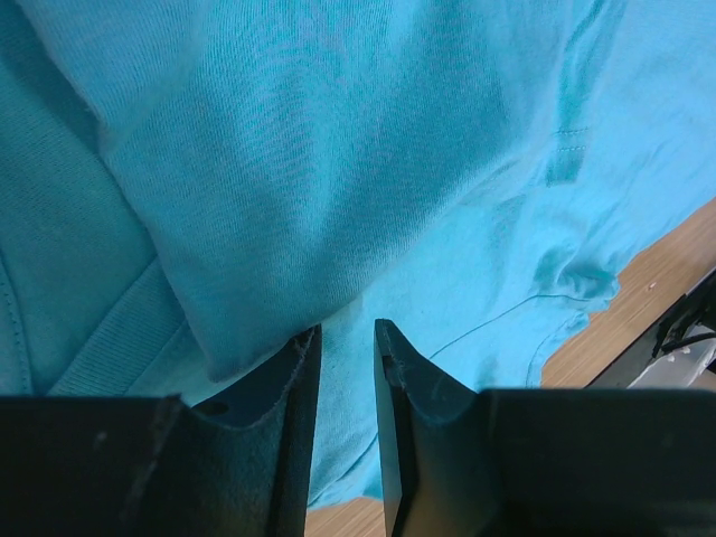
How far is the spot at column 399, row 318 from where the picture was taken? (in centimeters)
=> 17.3 centimeters
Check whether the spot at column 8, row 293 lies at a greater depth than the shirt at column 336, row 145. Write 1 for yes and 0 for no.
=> 0
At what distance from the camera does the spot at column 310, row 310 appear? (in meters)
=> 0.132 meters
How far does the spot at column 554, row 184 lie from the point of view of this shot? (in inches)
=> 7.2 inches
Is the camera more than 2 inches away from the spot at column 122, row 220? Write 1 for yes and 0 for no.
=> 1
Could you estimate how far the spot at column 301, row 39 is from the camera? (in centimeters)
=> 9.6 centimeters
